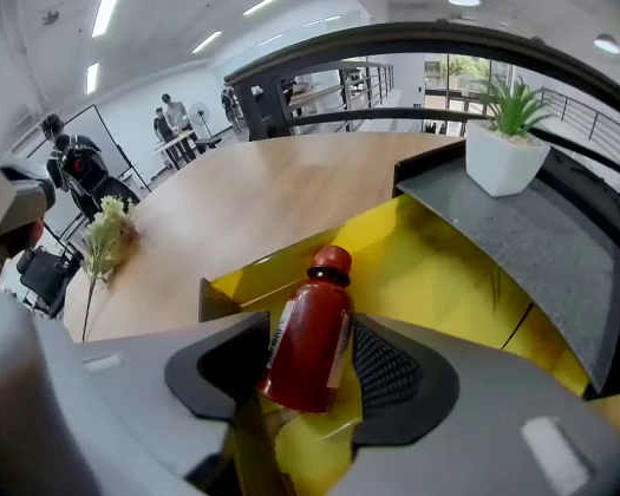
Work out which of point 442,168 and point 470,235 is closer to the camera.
Point 470,235
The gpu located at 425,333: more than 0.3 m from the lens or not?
I don't see the gpu anywhere in the frame.
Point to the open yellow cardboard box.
438,278
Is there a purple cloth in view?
Nope
